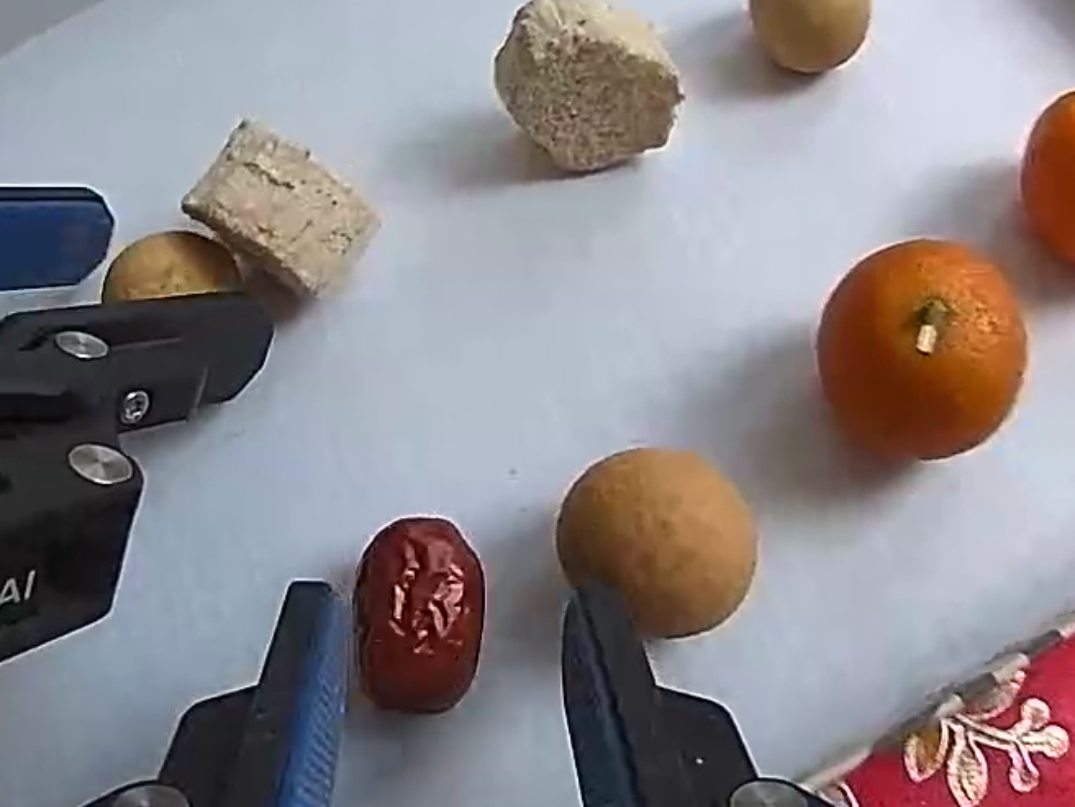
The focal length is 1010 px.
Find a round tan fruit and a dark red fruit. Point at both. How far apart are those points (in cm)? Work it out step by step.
Round tan fruit: pixel (651, 525), depth ~ 13.0 cm
Dark red fruit: pixel (423, 576), depth ~ 14.0 cm
Offset across the image ~ 3.1 cm
Depth offset = 14.0 - 13.0 = 1.0 cm
Straight-line distance = sqrt(offset across the image**2 + depth offset**2) = sqrt(3.1**2 + 1.0**2) = 3.3 cm
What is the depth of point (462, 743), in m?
0.14
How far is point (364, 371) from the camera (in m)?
0.17
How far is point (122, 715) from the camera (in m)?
0.15
